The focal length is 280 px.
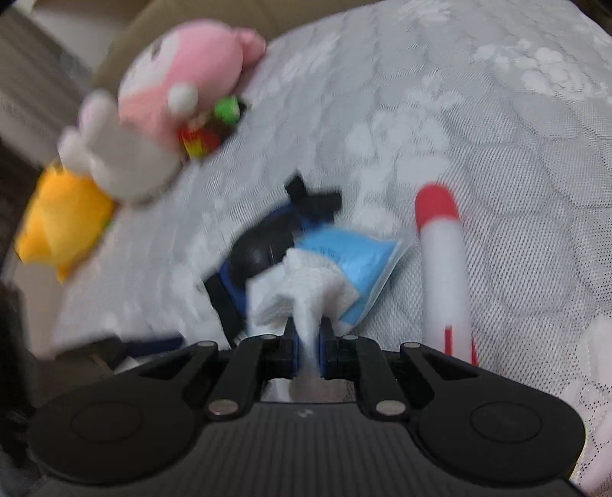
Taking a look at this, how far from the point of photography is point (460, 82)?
229mm

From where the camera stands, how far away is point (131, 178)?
0.379 meters

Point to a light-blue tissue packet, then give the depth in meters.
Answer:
[356, 264], 0.163 meters

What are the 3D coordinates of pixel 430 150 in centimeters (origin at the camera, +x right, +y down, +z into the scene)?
(10.6, -9.6, 21.8)

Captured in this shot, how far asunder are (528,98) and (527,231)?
0.155 m

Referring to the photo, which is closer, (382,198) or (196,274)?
(382,198)

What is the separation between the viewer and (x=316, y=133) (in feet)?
1.001

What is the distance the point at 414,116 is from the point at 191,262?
291 mm

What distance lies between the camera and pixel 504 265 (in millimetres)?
156

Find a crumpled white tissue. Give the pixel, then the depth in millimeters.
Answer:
[302, 291], 127 millimeters

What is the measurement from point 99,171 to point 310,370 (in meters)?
0.457

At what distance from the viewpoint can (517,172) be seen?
170 millimetres

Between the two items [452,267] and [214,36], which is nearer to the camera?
[452,267]

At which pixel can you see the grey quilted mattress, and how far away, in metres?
(478, 134), 0.199 metres

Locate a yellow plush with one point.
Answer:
(61, 222)

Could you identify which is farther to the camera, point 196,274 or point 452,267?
point 196,274

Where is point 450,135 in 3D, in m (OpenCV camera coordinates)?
(0.126, -0.111, 0.213)

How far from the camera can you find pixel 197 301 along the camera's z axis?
28.4cm

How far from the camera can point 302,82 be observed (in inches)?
14.74

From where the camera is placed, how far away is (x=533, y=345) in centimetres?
12.7

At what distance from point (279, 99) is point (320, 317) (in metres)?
0.375

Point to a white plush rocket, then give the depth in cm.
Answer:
(446,268), 14.8 cm
